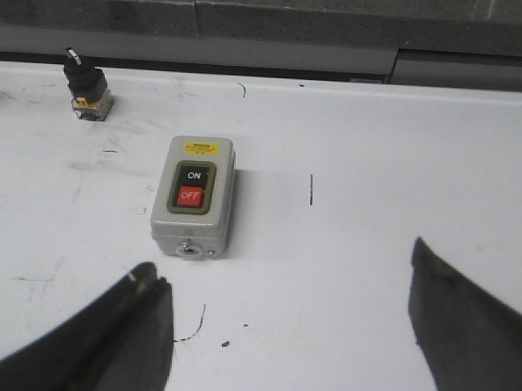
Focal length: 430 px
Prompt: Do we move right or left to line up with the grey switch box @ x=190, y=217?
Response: left

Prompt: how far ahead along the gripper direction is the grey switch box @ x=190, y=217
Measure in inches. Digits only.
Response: 8.0

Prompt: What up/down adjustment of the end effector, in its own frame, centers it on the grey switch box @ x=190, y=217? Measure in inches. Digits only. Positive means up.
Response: -3.1

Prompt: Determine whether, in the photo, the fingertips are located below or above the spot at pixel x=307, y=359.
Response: above

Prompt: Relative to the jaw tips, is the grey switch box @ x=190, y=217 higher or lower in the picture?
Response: higher

